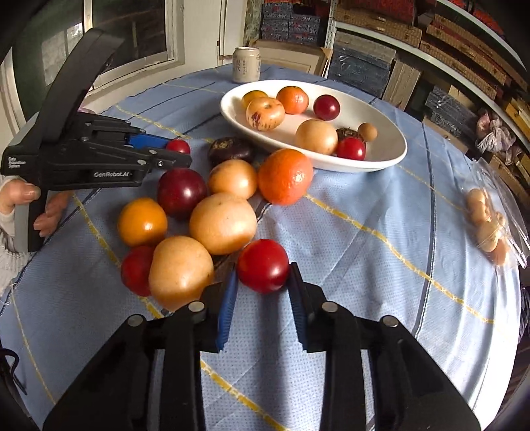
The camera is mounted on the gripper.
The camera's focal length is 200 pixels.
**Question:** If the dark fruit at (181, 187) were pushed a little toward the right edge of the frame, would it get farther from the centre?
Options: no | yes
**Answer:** no

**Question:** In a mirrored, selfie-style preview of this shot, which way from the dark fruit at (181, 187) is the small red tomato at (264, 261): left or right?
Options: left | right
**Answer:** left

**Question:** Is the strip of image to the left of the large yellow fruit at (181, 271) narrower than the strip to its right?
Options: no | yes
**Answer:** yes

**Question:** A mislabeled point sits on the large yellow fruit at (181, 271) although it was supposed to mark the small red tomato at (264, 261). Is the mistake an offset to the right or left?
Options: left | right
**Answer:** left

